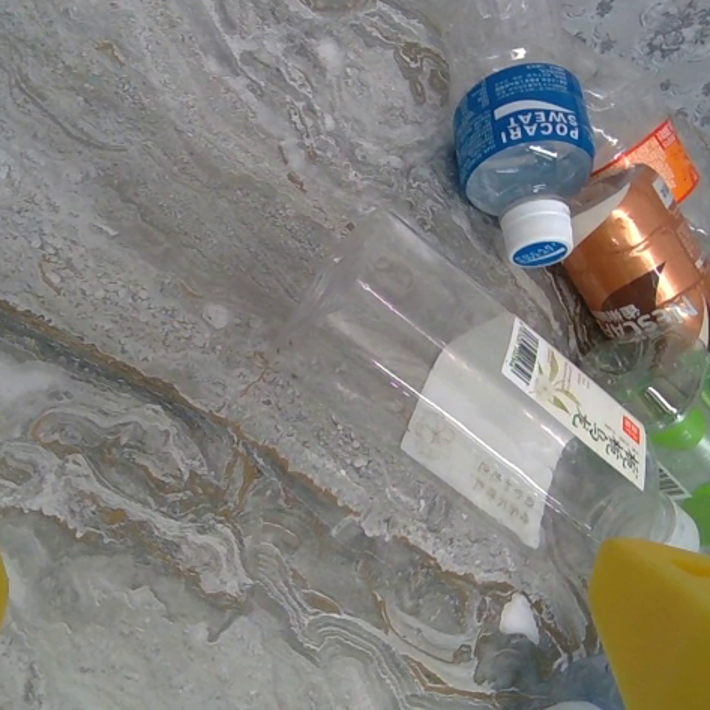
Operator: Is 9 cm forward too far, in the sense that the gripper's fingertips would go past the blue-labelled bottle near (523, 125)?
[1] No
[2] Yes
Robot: 1
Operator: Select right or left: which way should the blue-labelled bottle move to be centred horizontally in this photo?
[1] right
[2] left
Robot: 2
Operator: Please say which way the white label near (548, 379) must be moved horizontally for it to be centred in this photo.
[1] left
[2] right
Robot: 1
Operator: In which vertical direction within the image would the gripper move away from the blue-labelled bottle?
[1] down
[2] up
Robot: 1
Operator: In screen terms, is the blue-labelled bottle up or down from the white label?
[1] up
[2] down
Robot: 1
